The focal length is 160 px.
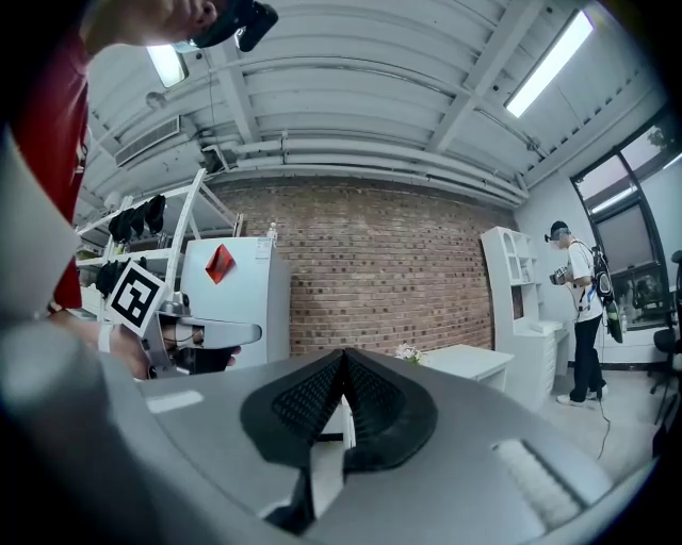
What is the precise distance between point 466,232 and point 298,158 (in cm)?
195.6

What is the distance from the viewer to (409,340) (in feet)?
4.134

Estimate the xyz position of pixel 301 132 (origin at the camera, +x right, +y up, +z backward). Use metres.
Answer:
(-0.435, 1.443, -1.353)

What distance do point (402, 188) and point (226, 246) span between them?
5.711 ft

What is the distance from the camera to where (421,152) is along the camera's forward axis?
120.5 cm

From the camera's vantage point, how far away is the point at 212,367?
16.6 cm

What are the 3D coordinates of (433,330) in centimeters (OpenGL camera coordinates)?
(82.1, -55.0, -129.5)

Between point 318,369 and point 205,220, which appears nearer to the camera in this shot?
point 318,369

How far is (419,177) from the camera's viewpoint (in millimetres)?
1489

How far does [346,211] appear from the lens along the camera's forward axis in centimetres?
148.3

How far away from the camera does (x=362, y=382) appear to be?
8.4 cm

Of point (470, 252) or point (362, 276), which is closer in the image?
point (362, 276)

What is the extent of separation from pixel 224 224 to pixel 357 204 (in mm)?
1246

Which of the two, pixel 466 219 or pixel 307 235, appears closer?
pixel 307 235

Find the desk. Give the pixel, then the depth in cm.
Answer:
(457, 362), 87.6 cm

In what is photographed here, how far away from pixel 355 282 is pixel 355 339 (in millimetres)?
461

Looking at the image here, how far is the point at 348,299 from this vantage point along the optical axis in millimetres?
1295

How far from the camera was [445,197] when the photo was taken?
1.670 metres
